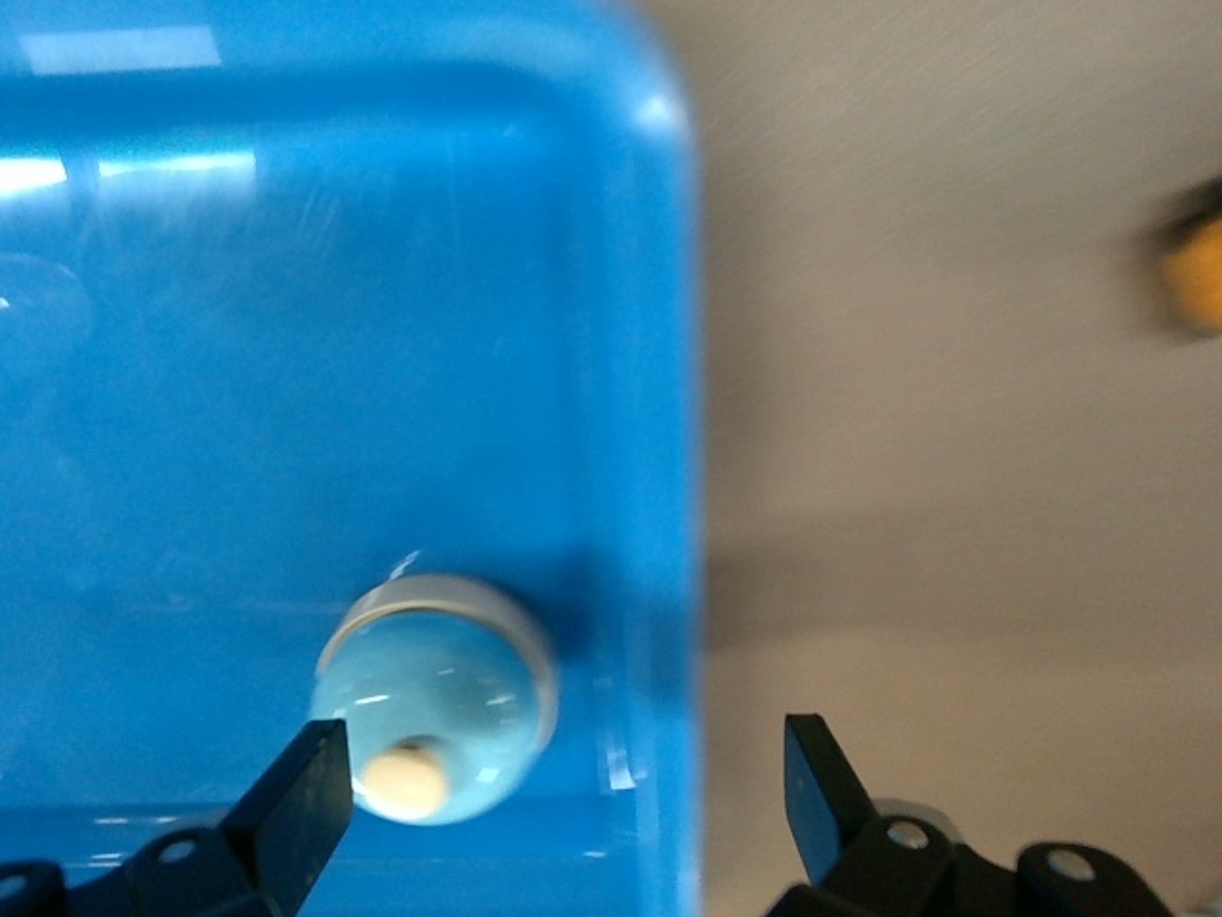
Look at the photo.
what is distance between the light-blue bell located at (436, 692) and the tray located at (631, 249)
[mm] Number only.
109

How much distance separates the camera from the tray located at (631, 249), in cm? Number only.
13.6

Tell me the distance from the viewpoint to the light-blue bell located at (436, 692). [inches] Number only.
6.8

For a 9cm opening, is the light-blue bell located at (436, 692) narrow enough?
Yes

